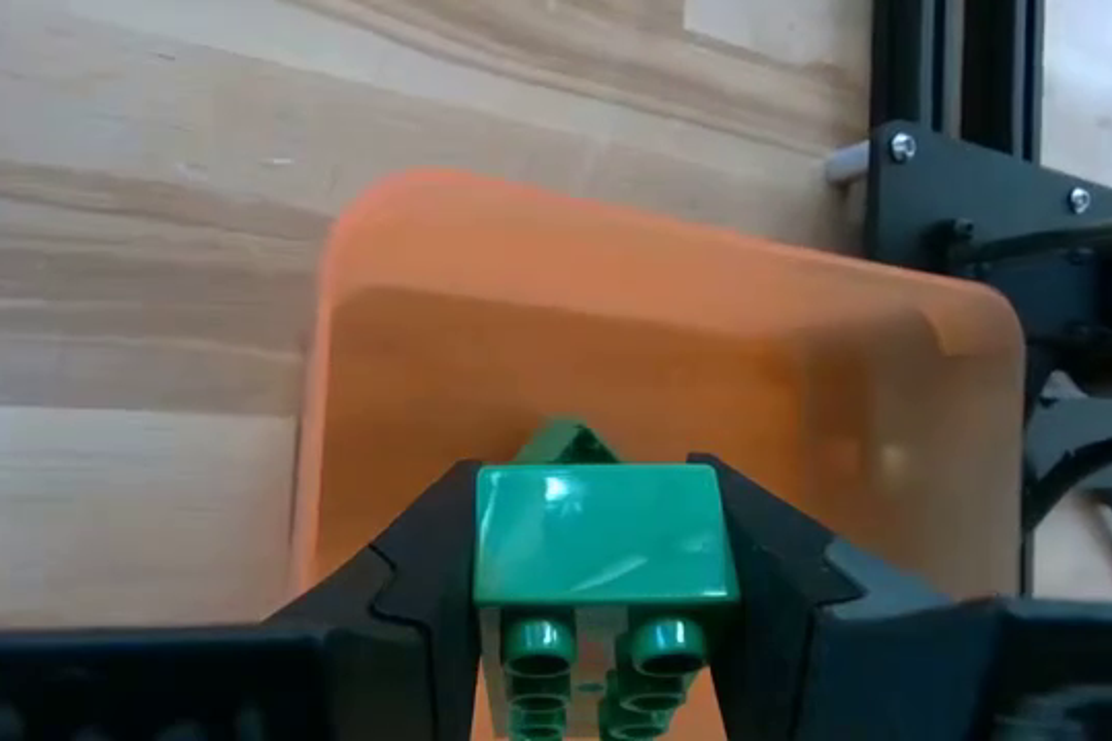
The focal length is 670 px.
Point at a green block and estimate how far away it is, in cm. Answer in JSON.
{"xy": [602, 577], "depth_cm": 7.5}
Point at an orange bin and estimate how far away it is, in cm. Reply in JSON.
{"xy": [530, 305], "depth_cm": 19.4}
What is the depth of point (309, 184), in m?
0.17
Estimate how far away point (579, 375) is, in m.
0.20
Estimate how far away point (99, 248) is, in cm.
14.9
